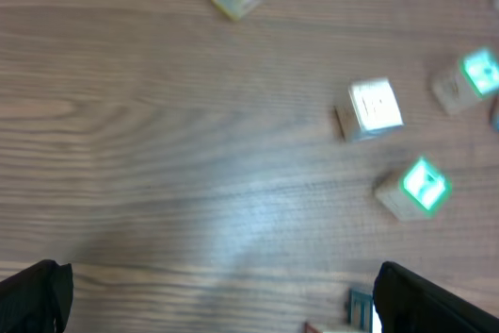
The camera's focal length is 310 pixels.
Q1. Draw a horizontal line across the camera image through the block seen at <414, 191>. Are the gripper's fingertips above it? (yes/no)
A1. no

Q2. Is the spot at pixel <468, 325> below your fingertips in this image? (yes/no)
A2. yes

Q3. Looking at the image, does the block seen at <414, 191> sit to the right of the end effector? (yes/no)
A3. yes

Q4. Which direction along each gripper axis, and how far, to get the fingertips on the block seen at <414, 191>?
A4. right: 13.9 centimeters, then down: 3.2 centimeters, then forward: 10.9 centimeters

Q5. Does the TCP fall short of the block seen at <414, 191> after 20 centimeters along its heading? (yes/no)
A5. no

